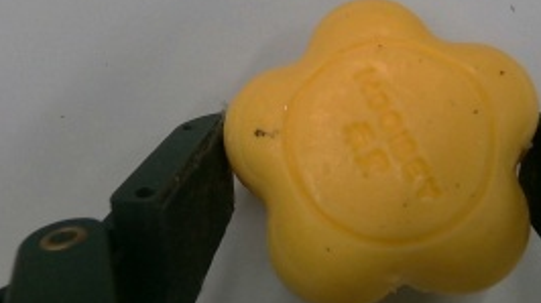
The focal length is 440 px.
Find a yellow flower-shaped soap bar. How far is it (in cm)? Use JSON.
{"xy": [379, 131], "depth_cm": 8.4}
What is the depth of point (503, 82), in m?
0.08
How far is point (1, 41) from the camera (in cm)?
13.0
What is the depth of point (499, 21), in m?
0.13
